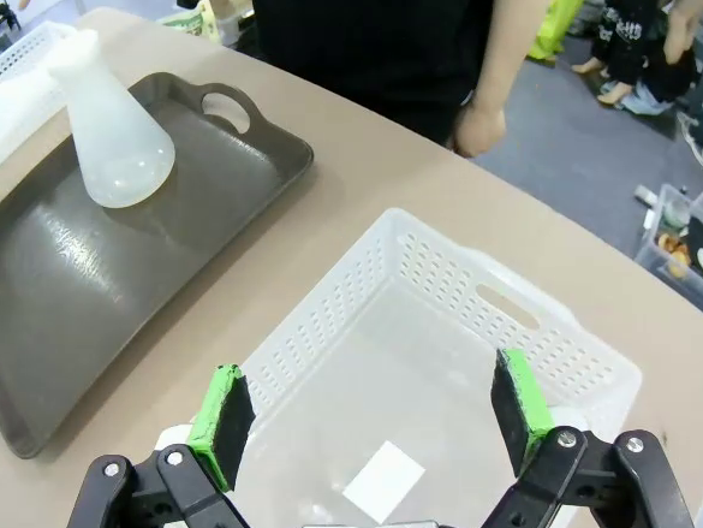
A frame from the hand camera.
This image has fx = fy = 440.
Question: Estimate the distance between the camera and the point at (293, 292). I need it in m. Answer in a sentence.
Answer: Seen from the camera, the point at (293, 292) lies at a depth of 0.36 m.

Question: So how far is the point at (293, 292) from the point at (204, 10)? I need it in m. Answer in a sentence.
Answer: From the point at (293, 292) to the point at (204, 10) it is 1.80 m.

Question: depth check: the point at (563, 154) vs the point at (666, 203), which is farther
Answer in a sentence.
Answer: Of the point at (563, 154) and the point at (666, 203), the one sitting further away is the point at (563, 154).

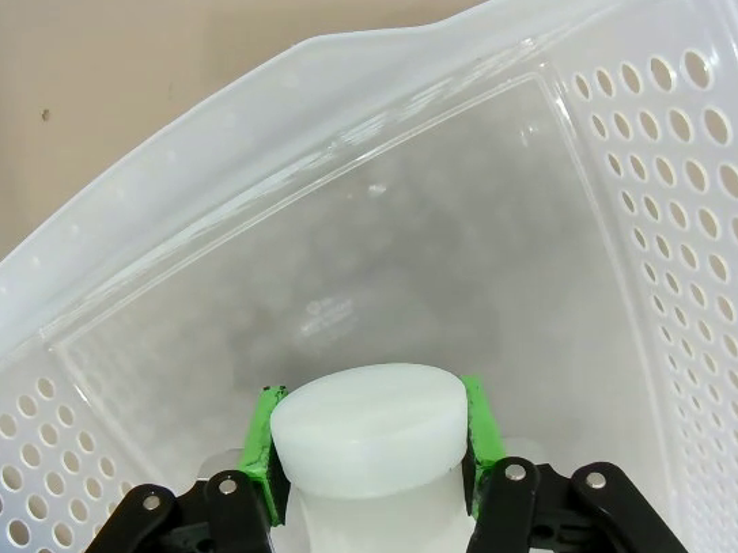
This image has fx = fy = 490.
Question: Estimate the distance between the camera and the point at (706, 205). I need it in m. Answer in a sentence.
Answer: Seen from the camera, the point at (706, 205) lies at a depth of 0.09 m.

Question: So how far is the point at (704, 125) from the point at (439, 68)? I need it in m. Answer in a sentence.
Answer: From the point at (704, 125) to the point at (439, 68) it is 0.06 m.

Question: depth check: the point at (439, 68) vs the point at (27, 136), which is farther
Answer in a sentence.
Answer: Of the point at (439, 68) and the point at (27, 136), the one sitting further away is the point at (27, 136).

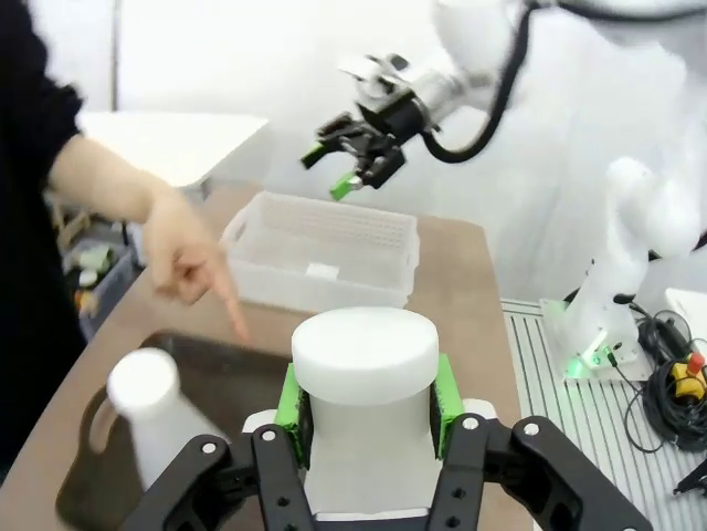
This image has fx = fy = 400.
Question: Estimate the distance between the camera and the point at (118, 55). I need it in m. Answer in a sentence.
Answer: Seen from the camera, the point at (118, 55) lies at a depth of 1.35 m.

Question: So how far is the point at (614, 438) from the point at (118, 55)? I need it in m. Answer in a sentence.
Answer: From the point at (614, 438) to the point at (118, 55) it is 2.09 m.

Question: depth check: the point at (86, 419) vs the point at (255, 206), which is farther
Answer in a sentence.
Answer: Of the point at (86, 419) and the point at (255, 206), the one sitting further away is the point at (255, 206).

